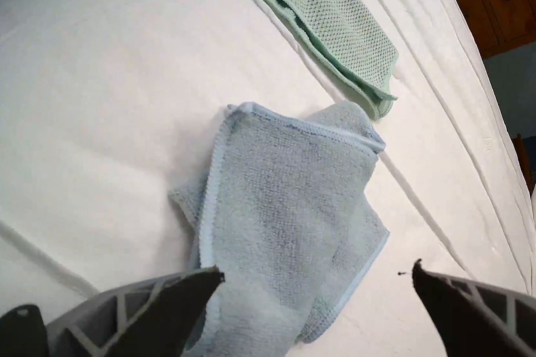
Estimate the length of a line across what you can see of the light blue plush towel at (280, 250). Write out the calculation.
Actual size ≈ 12.6 cm
Opposite edges: (275, 113), (284, 355)
Size in the image = √((284 − 275)² + (355 − 113)²) = 242 px
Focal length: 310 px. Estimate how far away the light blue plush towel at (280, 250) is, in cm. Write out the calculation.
Distance from the camera = focal length × actual size ÷ size in the image = 310 × 12.6 ÷ 242 = 16.1 cm
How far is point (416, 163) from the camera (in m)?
0.359
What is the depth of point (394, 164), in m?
0.307
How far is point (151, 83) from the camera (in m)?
0.151
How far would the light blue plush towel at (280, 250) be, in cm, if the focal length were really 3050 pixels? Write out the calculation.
Distance from the camera = focal length × actual size ÷ size in the image = 3050 × 12.6 ÷ 242 = 158.8 cm
